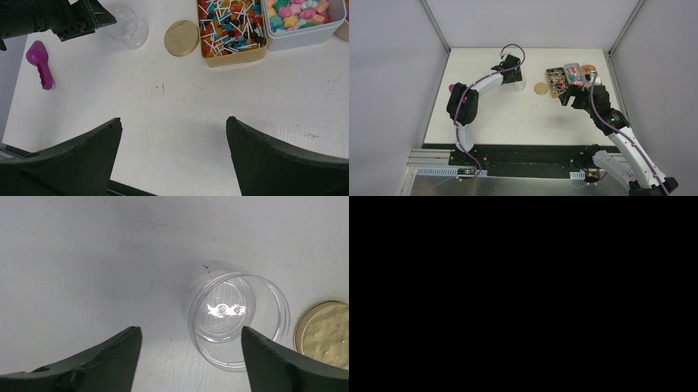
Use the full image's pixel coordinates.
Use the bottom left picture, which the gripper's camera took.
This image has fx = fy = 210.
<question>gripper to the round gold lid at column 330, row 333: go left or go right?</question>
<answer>Confirmed: right.</answer>
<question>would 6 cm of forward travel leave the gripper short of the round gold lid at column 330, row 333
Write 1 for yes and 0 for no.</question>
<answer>0</answer>
